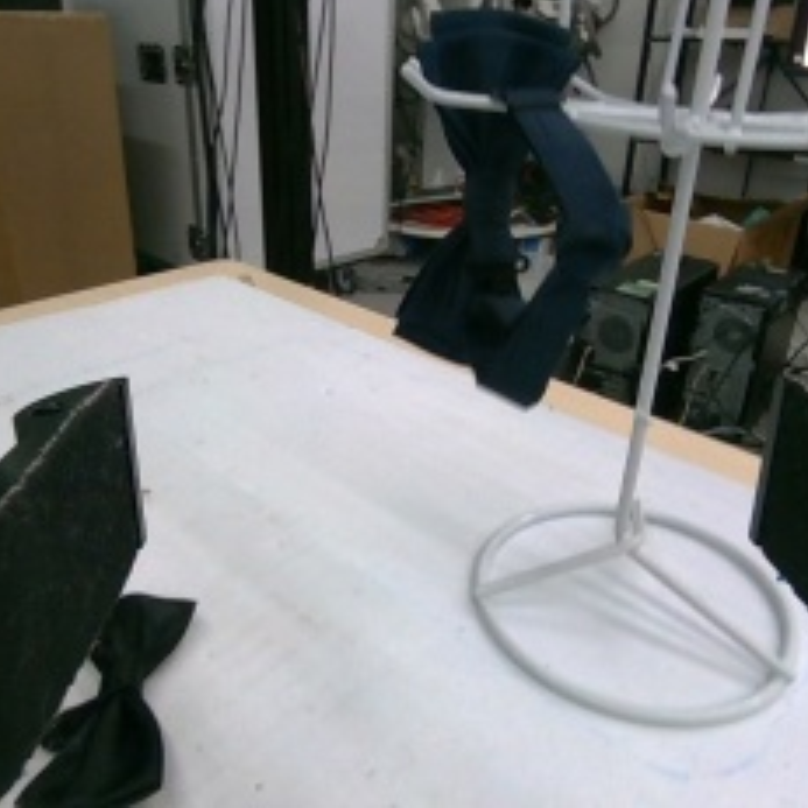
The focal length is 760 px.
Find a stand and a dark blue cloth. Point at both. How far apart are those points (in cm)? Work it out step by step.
Stand: pixel (694, 127), depth ≈ 21.5 cm
Dark blue cloth: pixel (498, 54), depth ≈ 23.8 cm
Difference across the image ≈ 6.0 cm
Depth difference = 23.8 − 21.5 = 2.3 cm
Total distance = √(difference across the image² + depth difference²) = √(6.0² + 2.3²) = 6.4 cm
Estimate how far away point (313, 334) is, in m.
0.621
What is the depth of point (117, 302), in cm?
68.6
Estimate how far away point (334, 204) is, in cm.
266.2
